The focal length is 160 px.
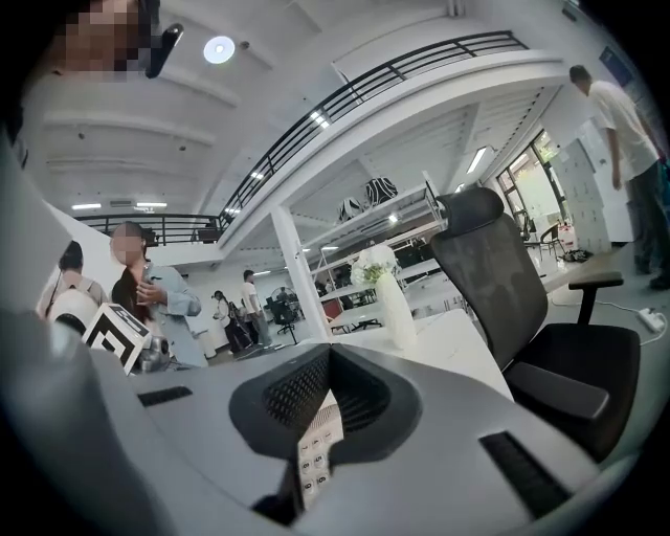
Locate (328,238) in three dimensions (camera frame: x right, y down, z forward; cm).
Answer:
(-9.1, -40.8, 235.2)

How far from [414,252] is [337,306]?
1590 millimetres

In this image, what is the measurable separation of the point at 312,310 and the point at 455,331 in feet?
6.978

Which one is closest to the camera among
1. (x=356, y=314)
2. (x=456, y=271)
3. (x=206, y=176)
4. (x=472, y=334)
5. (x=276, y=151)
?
(x=472, y=334)

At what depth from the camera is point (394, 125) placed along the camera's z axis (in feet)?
4.467

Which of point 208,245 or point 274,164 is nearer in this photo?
point 274,164

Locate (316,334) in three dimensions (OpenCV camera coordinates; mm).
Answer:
(-272, 1076, 2325)

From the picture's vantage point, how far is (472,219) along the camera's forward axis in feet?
1.518

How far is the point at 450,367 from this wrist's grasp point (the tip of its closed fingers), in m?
0.286

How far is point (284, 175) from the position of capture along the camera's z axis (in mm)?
2103

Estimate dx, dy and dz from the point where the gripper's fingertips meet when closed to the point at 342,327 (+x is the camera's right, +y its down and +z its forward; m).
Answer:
(0.175, 1.162, 2.863)

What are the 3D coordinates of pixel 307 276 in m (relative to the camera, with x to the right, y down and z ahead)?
(-0.411, 0.179, 2.378)

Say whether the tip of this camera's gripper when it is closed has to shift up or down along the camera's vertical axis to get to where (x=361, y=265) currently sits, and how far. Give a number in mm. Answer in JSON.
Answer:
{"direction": "up", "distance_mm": 53}

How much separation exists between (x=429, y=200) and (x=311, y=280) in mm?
2037

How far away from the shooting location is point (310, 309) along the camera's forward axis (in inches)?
90.73

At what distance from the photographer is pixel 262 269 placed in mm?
5626

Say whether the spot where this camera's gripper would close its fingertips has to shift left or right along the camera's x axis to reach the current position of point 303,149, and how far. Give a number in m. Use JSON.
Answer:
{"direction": "left", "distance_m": 0.423}

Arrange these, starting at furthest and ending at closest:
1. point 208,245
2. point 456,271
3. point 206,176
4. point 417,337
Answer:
point 206,176 > point 208,245 > point 456,271 > point 417,337

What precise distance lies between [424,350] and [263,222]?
9.775 feet

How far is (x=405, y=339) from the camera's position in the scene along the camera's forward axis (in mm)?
351

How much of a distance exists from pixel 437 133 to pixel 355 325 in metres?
3.970

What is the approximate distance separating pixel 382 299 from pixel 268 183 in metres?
2.659

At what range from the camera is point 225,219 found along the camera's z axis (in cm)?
388.0

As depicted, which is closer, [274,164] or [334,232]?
[334,232]

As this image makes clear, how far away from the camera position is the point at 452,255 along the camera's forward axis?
454 millimetres

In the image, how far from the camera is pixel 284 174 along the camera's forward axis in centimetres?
209.8

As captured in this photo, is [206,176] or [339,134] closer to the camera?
[339,134]
